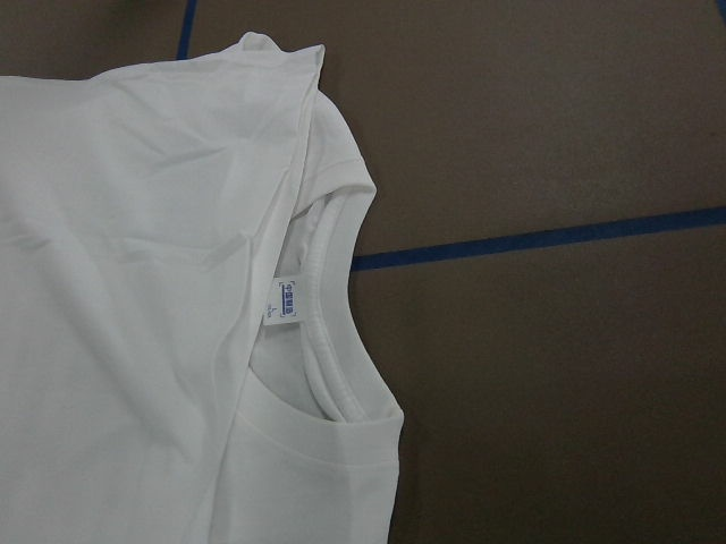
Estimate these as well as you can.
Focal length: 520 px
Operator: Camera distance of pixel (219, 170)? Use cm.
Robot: 38.1 centimeters
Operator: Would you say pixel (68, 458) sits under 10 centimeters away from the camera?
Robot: No
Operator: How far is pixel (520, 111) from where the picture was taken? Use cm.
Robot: 33.4 centimeters
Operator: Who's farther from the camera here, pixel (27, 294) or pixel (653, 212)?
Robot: Pixel (27, 294)
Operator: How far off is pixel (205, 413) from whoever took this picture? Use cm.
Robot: 29.5 centimeters
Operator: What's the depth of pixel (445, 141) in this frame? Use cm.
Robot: 33.9 centimeters
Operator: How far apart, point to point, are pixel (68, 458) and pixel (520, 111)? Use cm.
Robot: 34.5 centimeters
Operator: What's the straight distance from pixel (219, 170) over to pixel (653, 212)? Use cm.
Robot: 28.3 centimeters
